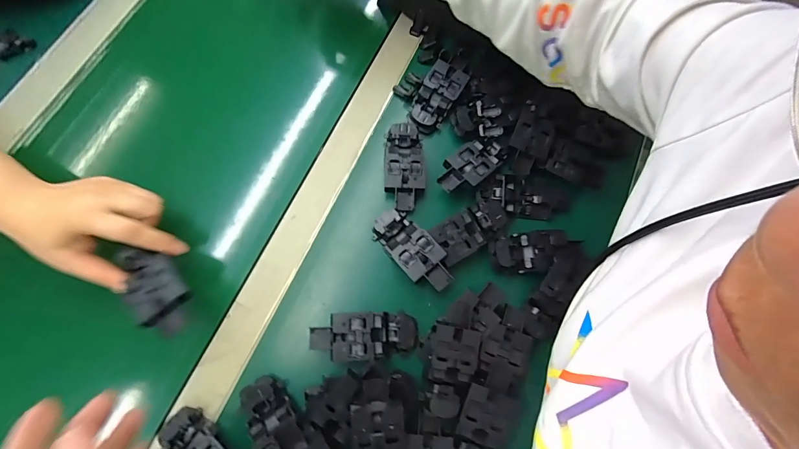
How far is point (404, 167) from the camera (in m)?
0.39
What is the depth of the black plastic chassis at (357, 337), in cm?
34.7
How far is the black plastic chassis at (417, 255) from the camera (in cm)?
37.6
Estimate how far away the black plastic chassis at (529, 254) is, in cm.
37.8
